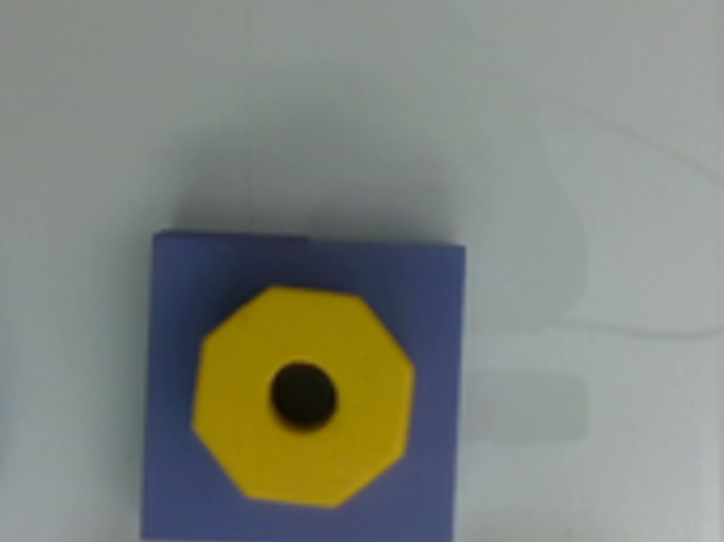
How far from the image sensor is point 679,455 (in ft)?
1.182

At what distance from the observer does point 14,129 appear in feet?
1.181

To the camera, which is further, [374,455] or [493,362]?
[493,362]

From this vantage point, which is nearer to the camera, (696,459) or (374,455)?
(374,455)

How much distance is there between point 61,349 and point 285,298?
0.088 meters

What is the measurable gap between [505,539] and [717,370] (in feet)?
0.245

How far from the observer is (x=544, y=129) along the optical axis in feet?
1.189

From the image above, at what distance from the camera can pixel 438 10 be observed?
1.191 ft

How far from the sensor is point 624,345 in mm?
361

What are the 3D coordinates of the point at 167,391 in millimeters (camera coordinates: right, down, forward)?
(-50, 31, 330)

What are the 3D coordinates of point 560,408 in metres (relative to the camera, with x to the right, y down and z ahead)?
(0.055, 0.038, 0.360)

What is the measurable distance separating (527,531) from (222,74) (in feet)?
0.500

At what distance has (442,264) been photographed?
0.332 meters

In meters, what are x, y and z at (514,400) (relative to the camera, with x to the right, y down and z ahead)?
(0.042, 0.036, 0.360)

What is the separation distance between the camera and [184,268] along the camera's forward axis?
33.1cm

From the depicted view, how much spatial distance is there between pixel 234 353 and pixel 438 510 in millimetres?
71

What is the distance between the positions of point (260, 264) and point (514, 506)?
99 mm

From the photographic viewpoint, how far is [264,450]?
30.0cm

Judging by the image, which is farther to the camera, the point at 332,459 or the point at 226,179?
the point at 226,179

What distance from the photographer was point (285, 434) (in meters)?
0.300
